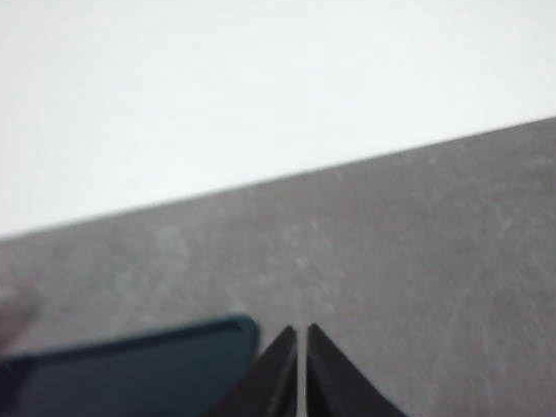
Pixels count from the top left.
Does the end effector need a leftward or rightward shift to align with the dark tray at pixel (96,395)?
Left.

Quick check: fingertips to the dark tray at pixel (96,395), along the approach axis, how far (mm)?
Around 198mm forward.

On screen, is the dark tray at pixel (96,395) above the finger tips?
No.

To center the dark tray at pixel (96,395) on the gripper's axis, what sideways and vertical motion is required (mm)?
The gripper should go 164mm left and 189mm down.

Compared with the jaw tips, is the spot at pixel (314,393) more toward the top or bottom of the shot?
The spot at pixel (314,393) is nearer the bottom of the shot than the jaw tips.

